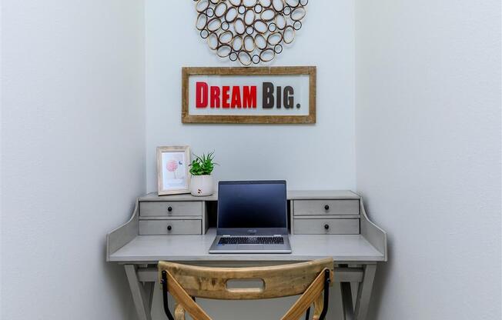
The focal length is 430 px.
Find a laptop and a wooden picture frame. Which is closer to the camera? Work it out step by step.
Laptop: at (252, 218), depth: about 182.6 cm
Wooden picture frame: at (254, 74), depth: about 205.6 cm
Depths: 182.6 < 205.6
Closer: laptop
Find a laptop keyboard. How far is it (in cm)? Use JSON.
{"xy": [251, 241], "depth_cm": 173.8}
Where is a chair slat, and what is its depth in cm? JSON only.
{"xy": [268, 275], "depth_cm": 125.4}
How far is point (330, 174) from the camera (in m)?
2.057
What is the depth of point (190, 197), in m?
1.896
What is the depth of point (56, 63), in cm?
133.9
